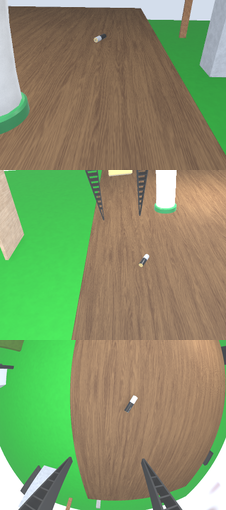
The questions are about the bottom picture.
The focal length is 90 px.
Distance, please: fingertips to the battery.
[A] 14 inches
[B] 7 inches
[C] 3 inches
[B] 7 inches
